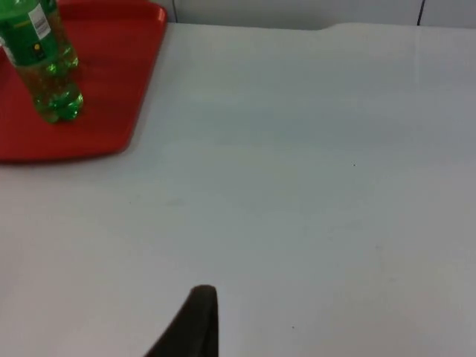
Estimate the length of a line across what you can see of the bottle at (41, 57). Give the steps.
Physical span ≈ 5.5 cm
Edges: (16, 69), (58, 49)
Span in pixels = √((58 − 16)² + (69 − 49)²) = 47 px
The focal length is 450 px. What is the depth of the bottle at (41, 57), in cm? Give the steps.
Distance = focal length × physical span / span in pixels = 450 × 5.5 / 47 = 52.7 cm
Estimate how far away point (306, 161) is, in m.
0.539
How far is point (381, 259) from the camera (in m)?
0.446
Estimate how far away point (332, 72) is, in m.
0.645
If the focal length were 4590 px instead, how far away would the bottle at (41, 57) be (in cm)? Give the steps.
Distance = focal length × physical span / span in pixels = 4590 × 5.5 / 47 = 537.1 cm
